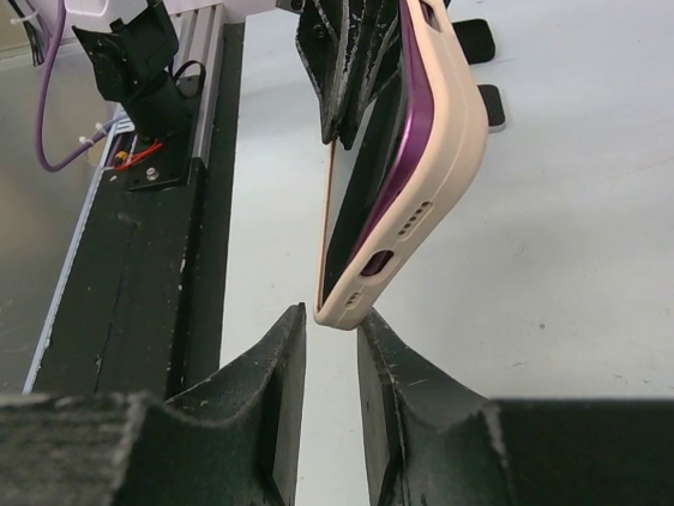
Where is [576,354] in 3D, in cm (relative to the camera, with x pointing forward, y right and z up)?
(32.5, 16.7, -7.1)

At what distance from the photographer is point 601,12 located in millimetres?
565

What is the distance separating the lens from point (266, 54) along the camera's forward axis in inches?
25.20

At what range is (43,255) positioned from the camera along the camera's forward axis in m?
0.474

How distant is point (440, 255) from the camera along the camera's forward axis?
394mm

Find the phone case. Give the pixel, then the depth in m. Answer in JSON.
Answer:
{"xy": [443, 115], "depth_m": 0.093}

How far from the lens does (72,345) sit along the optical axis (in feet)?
1.301

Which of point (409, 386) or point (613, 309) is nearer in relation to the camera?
point (409, 386)

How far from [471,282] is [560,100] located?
24.6cm

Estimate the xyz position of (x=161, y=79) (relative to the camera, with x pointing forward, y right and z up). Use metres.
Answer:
(0.500, -0.188, 0.185)

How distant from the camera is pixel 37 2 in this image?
713 millimetres

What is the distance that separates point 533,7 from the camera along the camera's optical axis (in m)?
0.595

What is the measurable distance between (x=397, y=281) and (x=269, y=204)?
157 millimetres

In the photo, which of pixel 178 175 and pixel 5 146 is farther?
pixel 5 146

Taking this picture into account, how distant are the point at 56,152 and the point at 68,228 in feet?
0.494

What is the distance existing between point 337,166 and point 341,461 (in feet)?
0.700

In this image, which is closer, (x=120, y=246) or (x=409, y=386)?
(x=409, y=386)

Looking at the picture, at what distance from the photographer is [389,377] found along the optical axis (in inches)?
3.47
